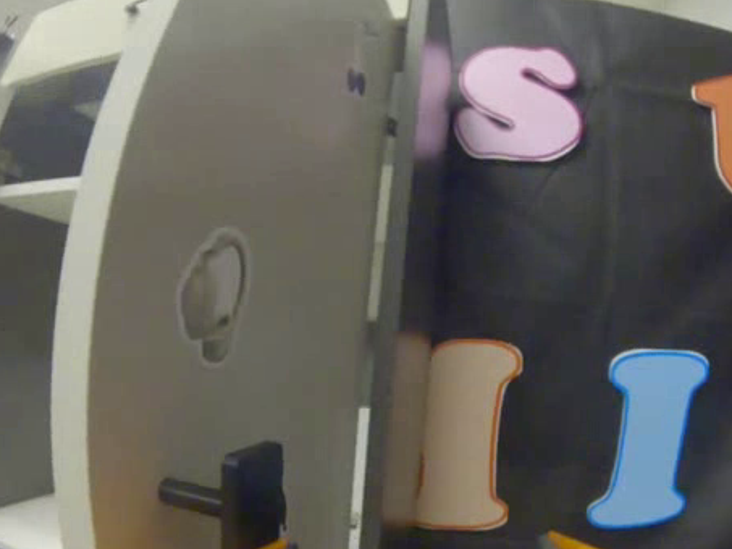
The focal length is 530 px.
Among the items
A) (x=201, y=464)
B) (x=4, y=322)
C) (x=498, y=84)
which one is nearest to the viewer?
(x=201, y=464)

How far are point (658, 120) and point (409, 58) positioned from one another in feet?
1.69

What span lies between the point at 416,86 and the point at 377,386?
256mm

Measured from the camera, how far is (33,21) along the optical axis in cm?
50.7

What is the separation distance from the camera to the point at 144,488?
131 millimetres

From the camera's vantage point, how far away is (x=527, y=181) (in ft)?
2.31

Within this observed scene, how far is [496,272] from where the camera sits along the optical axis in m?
0.69

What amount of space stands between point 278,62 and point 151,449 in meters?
0.19

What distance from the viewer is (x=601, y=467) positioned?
2.060 feet

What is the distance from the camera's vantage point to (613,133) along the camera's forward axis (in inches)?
27.15

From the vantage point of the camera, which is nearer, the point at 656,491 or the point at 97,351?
the point at 97,351

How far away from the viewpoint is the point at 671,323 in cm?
63.6

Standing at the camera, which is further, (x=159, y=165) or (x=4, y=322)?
(x=4, y=322)

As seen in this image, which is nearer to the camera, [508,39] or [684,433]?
[684,433]

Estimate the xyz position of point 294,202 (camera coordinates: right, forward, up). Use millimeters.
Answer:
(-35, 250, 40)

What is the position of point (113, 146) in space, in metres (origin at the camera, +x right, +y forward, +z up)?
(-0.069, 0.127, 0.042)

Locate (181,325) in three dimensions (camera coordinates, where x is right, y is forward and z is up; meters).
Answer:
(-0.060, 0.159, -0.017)

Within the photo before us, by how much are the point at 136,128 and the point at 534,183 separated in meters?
0.65

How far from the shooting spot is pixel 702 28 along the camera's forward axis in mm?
694

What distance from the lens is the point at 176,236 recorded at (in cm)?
15.5

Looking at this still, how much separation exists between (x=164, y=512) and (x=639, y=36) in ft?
3.12

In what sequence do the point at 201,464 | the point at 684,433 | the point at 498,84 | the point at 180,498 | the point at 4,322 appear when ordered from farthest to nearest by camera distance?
1. the point at 498,84
2. the point at 684,433
3. the point at 4,322
4. the point at 201,464
5. the point at 180,498

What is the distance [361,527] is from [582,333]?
0.47m
